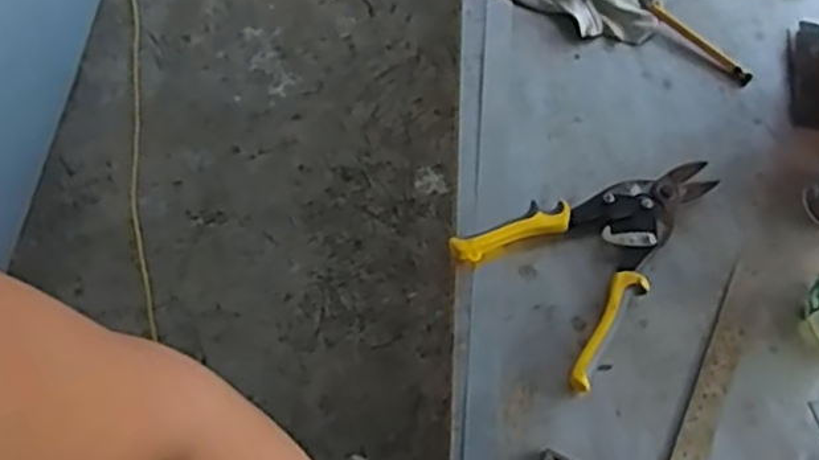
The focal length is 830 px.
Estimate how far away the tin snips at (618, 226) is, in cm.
70.5
